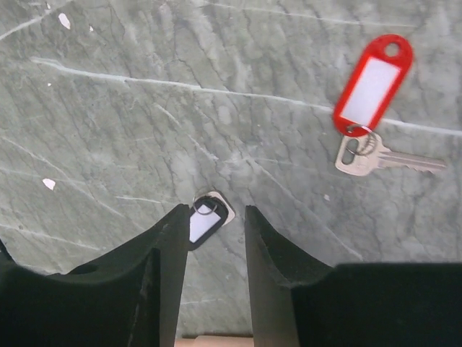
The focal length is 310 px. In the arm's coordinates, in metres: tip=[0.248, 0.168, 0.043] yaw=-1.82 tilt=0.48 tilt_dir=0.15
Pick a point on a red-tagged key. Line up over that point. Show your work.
Red-tagged key: pixel (382, 69)
Where the gripper would land: (231, 176)
Offset right in the picture ≈ 0.071 m
Offset up in the picture ≈ 0.062 m
Picture right, in the arm's axes = (cos(yaw), sin(yaw)) = (cos(-1.82), sin(-1.82)) = (-0.247, -0.969)
Picture up, in the arm's axes = (-sin(yaw), cos(yaw)) = (0.969, -0.247)
Move = offset right · picture right + offset up · picture up = 0.071 · (-0.247, -0.969) + 0.062 · (0.969, -0.247) = (0.043, -0.084) m
Goal = tip + move = (0.248, 0.168) + (0.043, -0.084) = (0.291, 0.084) m
Distance to move = √(0.043² + (-0.084)²) = 0.094 m
Already lined up (within 0.02 m)? 0.094 ≥ 0.02, so no
